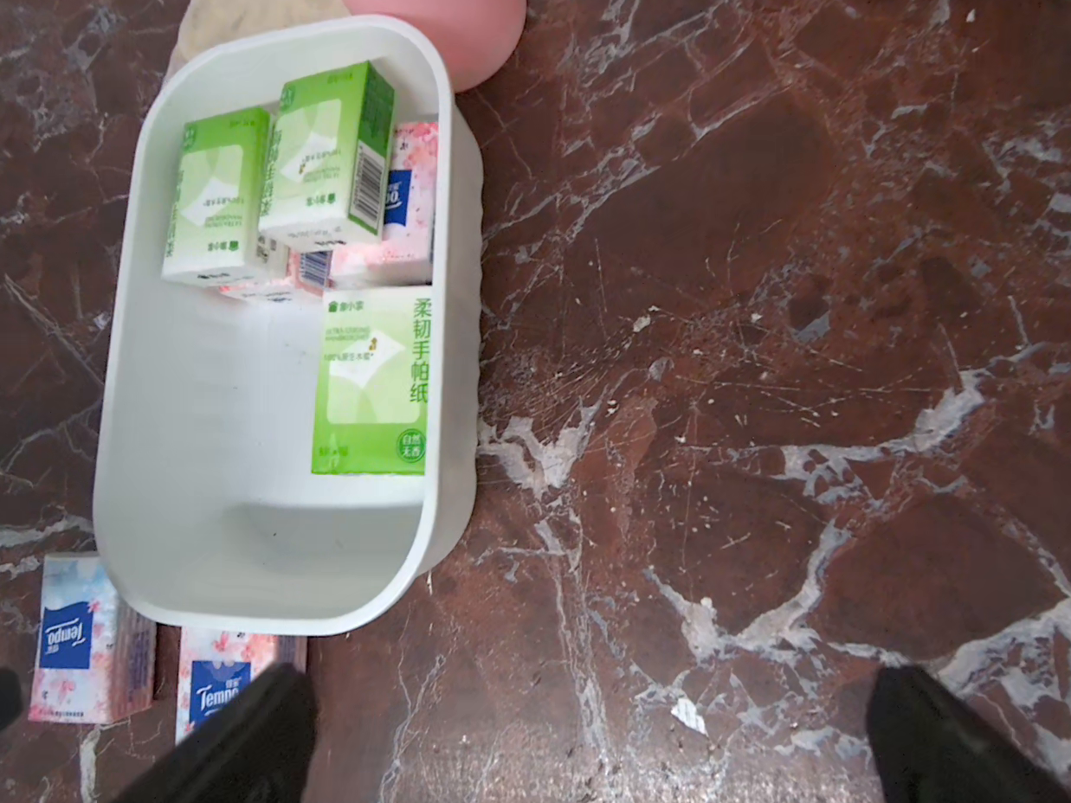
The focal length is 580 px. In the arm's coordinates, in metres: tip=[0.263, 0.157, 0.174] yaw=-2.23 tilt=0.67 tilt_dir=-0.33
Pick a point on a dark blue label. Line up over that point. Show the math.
Dark blue label: at (64, 651)
Spot straight below the gripper: (687, 545)
Gap right in the image ≈ -0.304 m
Gap up in the image ≈ -0.056 m
Image right, in the arm's axes = (cos(yaw), sin(yaw)) = (cos(-2.23), sin(-2.23)) = (-0.612, -0.790)
Image up, in the arm's axes = (-sin(yaw), cos(yaw)) = (0.790, -0.612)
Move = gap right × image right + gap up × image up = -0.304 × (-0.612, -0.790) + (-0.056) × (0.790, -0.612) = (0.142, 0.274) m
New position = tip + move = (0.263, 0.157) + (0.142, 0.274) = (0.405, 0.431) m
Length of the move = √(0.142² + 0.274²) = 0.309 m
Lined up to begin with (within 0.02 m)? 0.309 ≥ 0.02, so no
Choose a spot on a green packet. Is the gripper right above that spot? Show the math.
Green packet: at (376, 341)
Spot straight below the gripper: (687, 545)
Gap right in the image ≈ -0.120 m
Gap up in the image ≈ 0.078 m
Image right, in the arm's axes = (cos(yaw), sin(yaw)) = (cos(-2.23), sin(-2.23)) = (-0.612, -0.790)
Image up, in the arm's axes = (-sin(yaw), cos(yaw)) = (0.790, -0.612)
Move = gap right × image right + gap up × image up = -0.120 × (-0.612, -0.790) + 0.078 × (0.790, -0.612) = (0.135, 0.047) m
New position = tip + move = (0.263, 0.157) + (0.135, 0.047) = (0.398, 0.204) m
Length of the move = √(0.135² + 0.047²) = 0.143 m
Lined up (within 0.02 m)? 0.143 ≥ 0.02, so no
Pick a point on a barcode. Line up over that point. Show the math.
Barcode: at (370, 168)
Spot straight below the gripper: (687, 545)
Gap right in the image ≈ -0.137 m
Gap up in the image ≈ 0.156 m
Image right, in the arm's axes = (cos(yaw), sin(yaw)) = (cos(-2.23), sin(-2.23)) = (-0.612, -0.790)
Image up, in the arm's axes = (-sin(yaw), cos(yaw)) = (0.790, -0.612)
Move = gap right × image right + gap up × image up = -0.137 × (-0.612, -0.790) + 0.156 × (0.790, -0.612) = (0.207, 0.013) m
New position = tip + move = (0.263, 0.157) + (0.207, 0.013) = (0.470, 0.170) m
Length of the move = √(0.207² + 0.013²) = 0.207 m
Lined up to begin with (within 0.02 m)? 0.207 ≥ 0.02, so no
